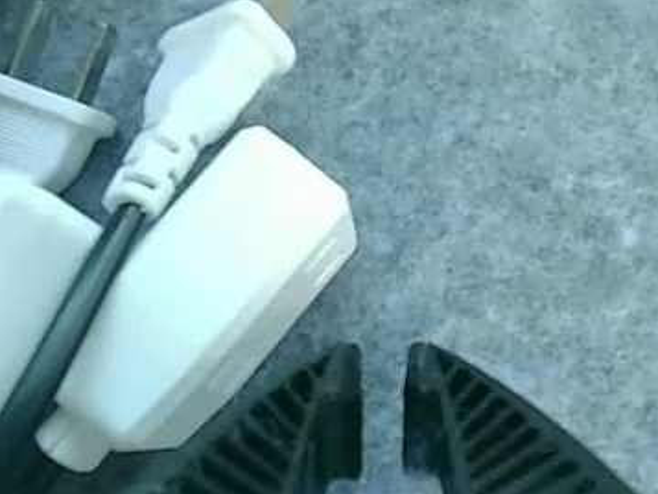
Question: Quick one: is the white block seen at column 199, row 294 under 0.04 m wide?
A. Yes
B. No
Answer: A

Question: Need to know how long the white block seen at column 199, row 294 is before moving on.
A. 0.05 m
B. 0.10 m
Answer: A

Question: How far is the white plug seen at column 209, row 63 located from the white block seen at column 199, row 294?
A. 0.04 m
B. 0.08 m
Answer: A

